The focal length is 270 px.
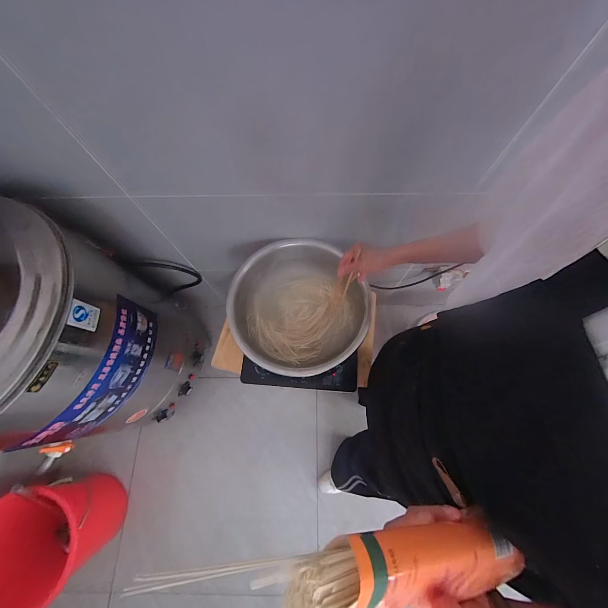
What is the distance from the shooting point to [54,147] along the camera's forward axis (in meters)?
0.56

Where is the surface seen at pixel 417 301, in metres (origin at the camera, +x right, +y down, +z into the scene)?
(0.621, -0.011, 1.460)

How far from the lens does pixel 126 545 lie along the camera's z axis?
1.14 m

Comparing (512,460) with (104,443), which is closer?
(512,460)

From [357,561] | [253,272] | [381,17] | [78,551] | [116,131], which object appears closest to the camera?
[357,561]

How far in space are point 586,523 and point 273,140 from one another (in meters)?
0.70

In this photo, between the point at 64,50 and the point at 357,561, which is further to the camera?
the point at 64,50

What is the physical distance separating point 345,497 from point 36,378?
1.22 m

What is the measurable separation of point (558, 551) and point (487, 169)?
62.3cm

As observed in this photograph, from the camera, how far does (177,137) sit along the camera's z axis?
21.35 inches

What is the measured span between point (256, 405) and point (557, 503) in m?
1.24

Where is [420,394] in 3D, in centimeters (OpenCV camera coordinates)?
(17.8, 13.9, 40.9)

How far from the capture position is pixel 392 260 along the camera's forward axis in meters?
0.54

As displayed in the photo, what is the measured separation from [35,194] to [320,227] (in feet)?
2.32

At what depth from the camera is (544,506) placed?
0.26 meters

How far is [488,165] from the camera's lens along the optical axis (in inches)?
21.97

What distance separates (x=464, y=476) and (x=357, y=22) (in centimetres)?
59.8

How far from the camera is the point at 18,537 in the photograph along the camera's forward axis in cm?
97.8

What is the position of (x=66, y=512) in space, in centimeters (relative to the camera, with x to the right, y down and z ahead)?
(-94.7, 83.0, 106.7)

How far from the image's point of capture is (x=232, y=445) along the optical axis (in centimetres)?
134.7

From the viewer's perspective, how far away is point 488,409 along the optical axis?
0.34m

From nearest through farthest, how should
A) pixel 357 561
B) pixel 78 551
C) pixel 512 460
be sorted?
pixel 357 561 < pixel 512 460 < pixel 78 551

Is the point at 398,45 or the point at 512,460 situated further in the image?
the point at 398,45
